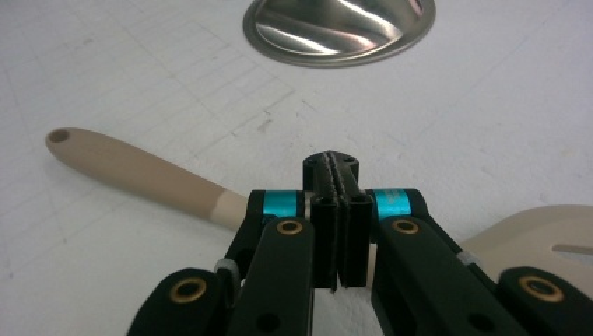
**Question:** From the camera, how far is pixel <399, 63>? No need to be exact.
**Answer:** 19 cm.

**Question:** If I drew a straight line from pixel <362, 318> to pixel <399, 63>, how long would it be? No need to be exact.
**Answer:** 15 cm.

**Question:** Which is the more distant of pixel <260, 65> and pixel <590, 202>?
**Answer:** Pixel <260, 65>.

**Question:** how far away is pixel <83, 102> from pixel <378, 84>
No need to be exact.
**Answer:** 20 cm.

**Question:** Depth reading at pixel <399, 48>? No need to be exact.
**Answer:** 20 cm.

